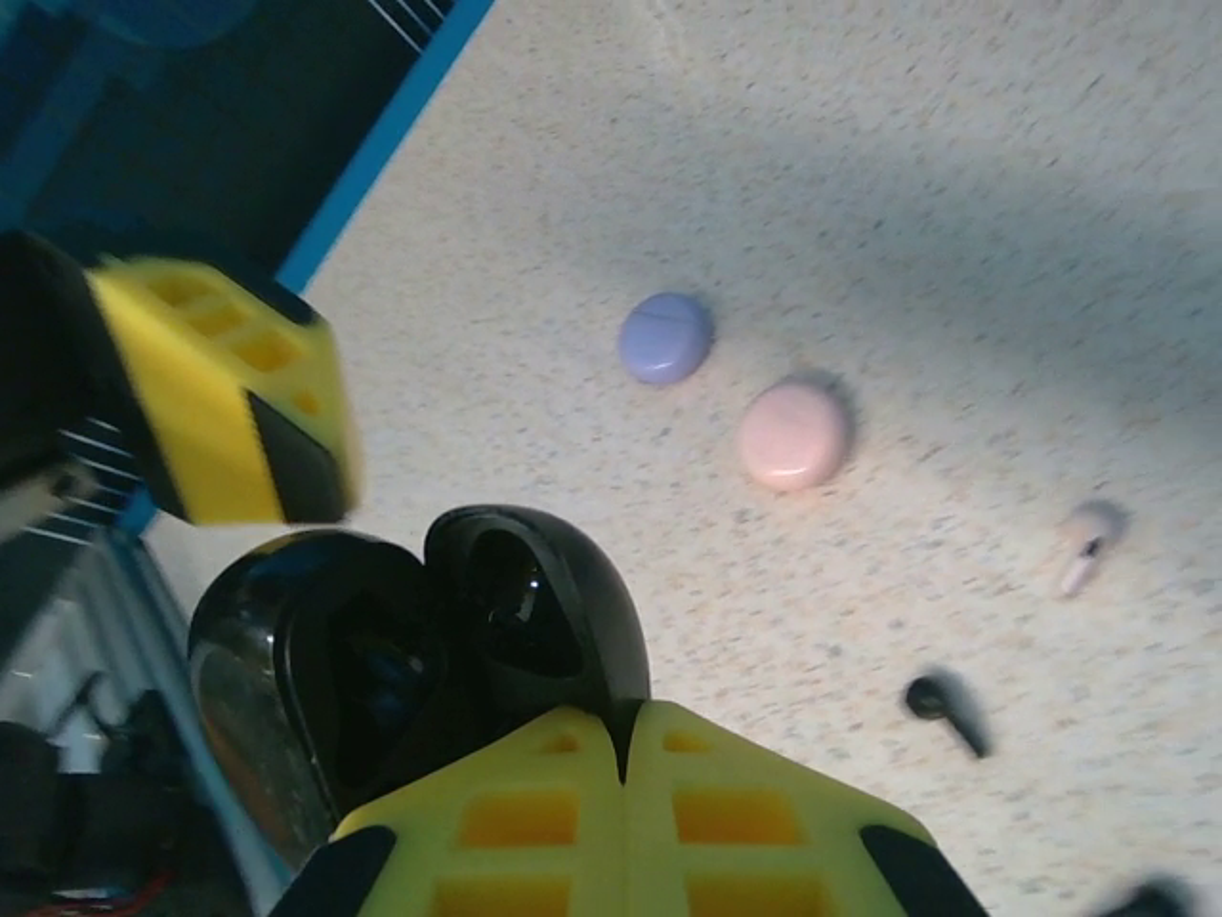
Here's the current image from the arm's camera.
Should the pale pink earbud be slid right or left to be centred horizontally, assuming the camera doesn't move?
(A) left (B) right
A
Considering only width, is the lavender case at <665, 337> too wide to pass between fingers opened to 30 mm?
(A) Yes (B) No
A
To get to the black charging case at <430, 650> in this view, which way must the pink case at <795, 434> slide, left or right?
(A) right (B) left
B
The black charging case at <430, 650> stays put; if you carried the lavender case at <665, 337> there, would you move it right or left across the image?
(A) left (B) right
A
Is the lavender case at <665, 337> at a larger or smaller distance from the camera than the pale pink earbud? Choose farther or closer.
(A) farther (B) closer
A
